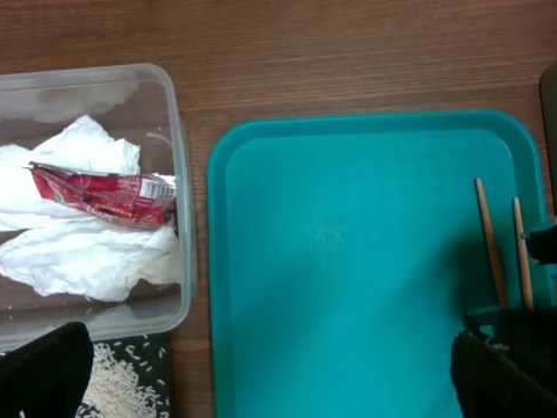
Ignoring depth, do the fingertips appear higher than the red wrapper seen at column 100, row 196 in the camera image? no
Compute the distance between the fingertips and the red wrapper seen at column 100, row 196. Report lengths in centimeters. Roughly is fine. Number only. 27
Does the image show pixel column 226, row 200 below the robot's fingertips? no
